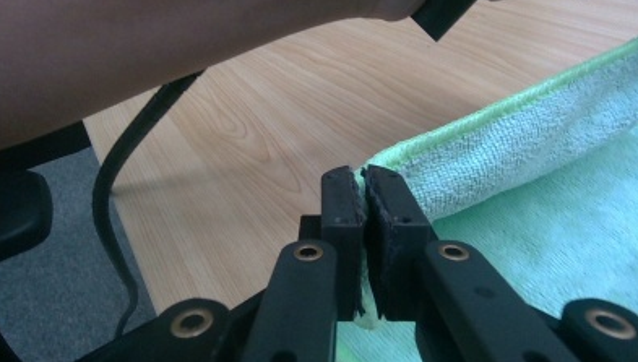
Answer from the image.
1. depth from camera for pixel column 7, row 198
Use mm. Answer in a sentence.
Pixel column 7, row 198 sits 278 millimeters from the camera.
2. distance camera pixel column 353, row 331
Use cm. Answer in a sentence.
Looking through the camera, pixel column 353, row 331 is about 15.8 centimeters away.
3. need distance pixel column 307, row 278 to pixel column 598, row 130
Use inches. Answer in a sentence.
Going straight from pixel column 307, row 278 to pixel column 598, row 130 covers 7.6 inches.
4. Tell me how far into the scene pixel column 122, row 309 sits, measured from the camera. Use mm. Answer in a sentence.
Pixel column 122, row 309 is at a depth of 902 millimeters.
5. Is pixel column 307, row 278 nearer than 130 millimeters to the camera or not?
Yes.
